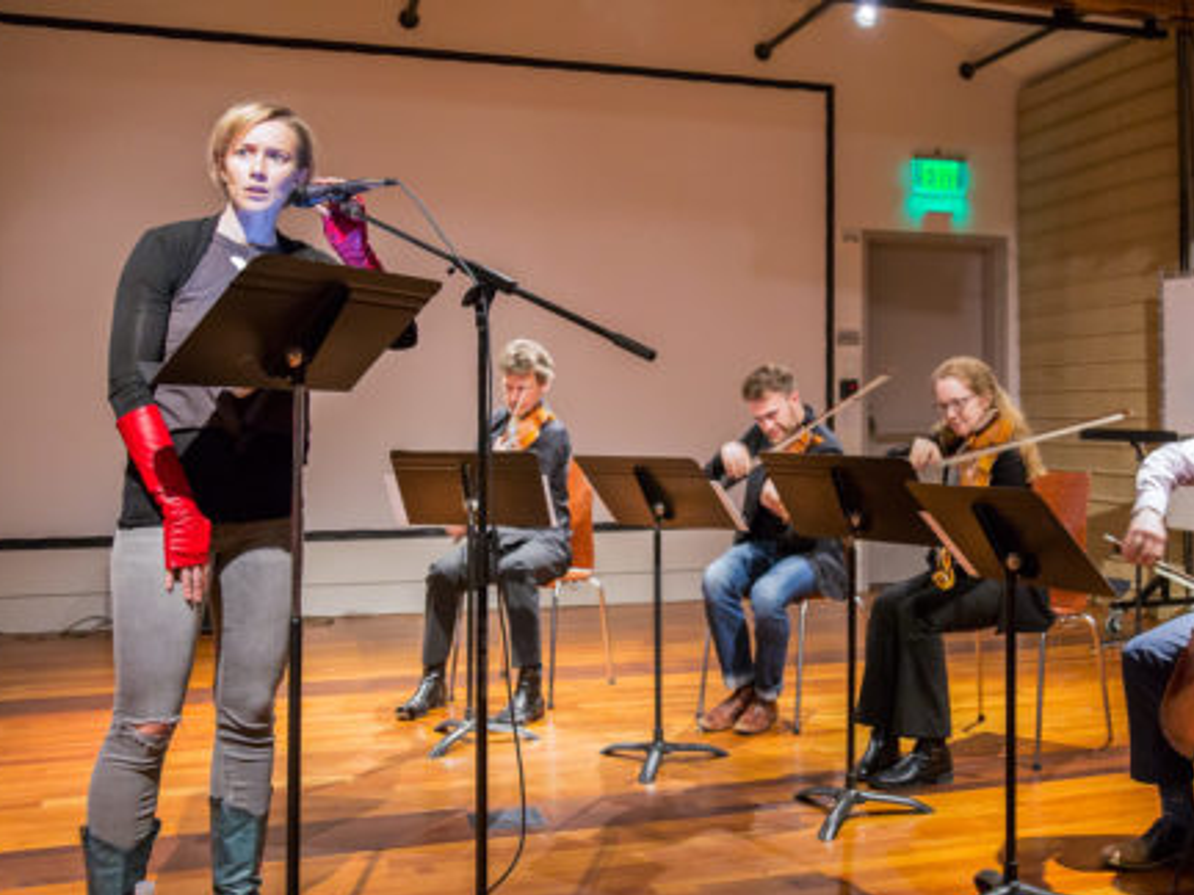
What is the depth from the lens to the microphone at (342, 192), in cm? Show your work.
Edges: (289, 198), (397, 181)
Real size across the view ≈ 17.3 cm
Size in pixels = sqrt((397 - 289)^2 + (198 - 181)^2) = 109 px
Focal length ≈ 1340 px
Distance = focal length * real size / size in pixels = 1340 * 17.3 / 109 = 212.7 cm
